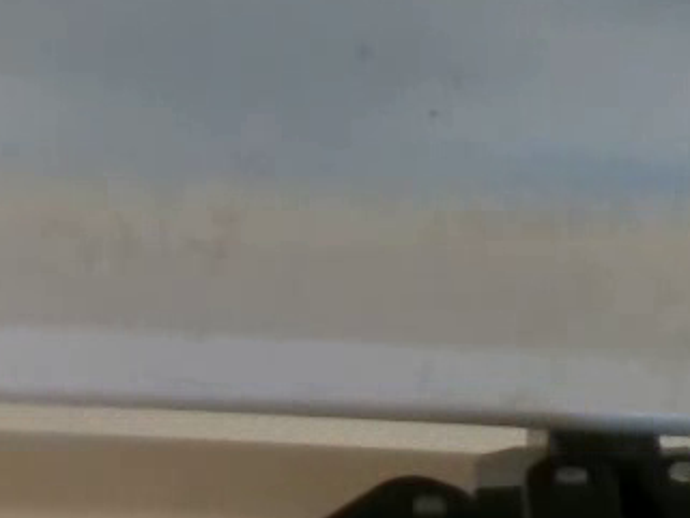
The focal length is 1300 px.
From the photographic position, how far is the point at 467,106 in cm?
29.6

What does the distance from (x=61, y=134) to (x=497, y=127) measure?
100 millimetres

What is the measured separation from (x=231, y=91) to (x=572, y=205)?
8.2cm

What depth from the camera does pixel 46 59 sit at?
0.983 ft

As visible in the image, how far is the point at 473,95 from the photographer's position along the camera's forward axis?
11.68 inches

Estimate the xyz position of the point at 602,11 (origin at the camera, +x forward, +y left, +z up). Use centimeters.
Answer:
(30.1, -6.0, 5.8)

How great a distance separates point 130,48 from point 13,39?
0.027m

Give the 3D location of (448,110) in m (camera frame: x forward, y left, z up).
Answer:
(0.296, -0.024, 0.034)

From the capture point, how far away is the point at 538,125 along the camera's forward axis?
0.969ft

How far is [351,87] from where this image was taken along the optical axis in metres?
0.297

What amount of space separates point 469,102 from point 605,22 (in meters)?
0.037

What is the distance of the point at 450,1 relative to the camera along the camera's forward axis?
301 mm

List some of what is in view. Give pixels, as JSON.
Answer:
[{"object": "handle bar", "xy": [304, 383]}]

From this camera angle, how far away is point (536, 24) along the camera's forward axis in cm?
30.1

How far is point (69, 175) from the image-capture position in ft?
0.969
